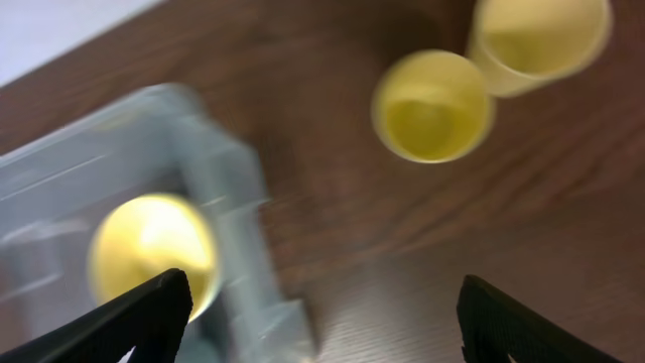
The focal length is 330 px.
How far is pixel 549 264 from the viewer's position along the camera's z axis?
0.916 feet

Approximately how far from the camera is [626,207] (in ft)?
0.882

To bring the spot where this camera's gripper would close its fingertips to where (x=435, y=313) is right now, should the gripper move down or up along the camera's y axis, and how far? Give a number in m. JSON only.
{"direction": "down", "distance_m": 0.087}

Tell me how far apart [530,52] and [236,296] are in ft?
1.178

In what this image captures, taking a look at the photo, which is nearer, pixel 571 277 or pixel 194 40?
pixel 571 277

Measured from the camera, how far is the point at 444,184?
11.81 inches

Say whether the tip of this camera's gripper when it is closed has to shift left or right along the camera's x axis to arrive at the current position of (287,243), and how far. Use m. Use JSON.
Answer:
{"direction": "left", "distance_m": 0.032}

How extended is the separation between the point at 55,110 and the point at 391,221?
1.381 feet

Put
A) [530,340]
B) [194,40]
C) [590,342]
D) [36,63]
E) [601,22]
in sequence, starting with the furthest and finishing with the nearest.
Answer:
1. [36,63]
2. [194,40]
3. [590,342]
4. [601,22]
5. [530,340]

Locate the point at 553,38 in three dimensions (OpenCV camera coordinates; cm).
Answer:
(18.0, -10.8, 24.9)

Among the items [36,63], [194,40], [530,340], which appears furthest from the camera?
[36,63]

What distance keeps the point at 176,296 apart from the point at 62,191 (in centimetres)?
30.9

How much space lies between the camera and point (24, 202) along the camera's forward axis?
0.311m

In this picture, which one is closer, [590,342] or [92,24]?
[590,342]

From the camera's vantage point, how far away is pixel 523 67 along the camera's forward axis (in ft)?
0.943

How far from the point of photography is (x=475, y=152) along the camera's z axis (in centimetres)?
29.6

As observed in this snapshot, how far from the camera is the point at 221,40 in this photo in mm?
355

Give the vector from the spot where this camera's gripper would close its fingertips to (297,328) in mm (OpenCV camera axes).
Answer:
(-21, 112, 228)

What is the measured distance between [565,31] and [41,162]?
403 millimetres

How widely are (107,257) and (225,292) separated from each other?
115mm

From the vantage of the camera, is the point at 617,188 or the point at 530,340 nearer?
the point at 530,340

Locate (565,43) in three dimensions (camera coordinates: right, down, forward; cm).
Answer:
(18.0, -9.9, 23.6)

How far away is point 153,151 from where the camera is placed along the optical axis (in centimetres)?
30.6

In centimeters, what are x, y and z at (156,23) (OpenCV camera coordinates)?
(-18.7, -18.0, 37.3)

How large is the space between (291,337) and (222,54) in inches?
11.96

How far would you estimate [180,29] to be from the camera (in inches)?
14.41

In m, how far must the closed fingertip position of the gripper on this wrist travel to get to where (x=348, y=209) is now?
0.225
